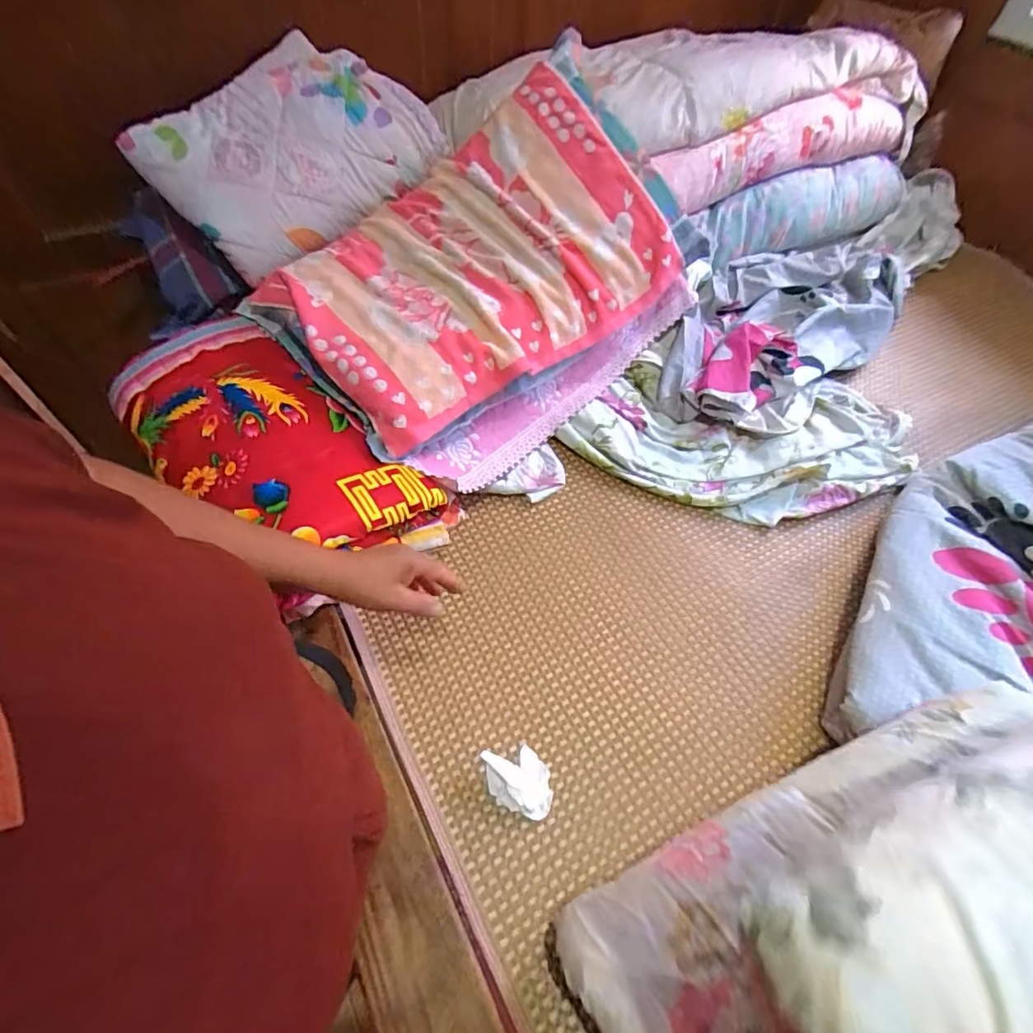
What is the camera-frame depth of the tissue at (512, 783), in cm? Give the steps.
Edges: (525, 744), (525, 818)
Real size across the line of sight ≈ 8.6 cm
Apparent size = 818 − 744 = 74 px
Focal length ≈ 540 px
Depth = focal length × real size ÷ apparent size = 540 × 8.6 ÷ 74 = 62.8 cm
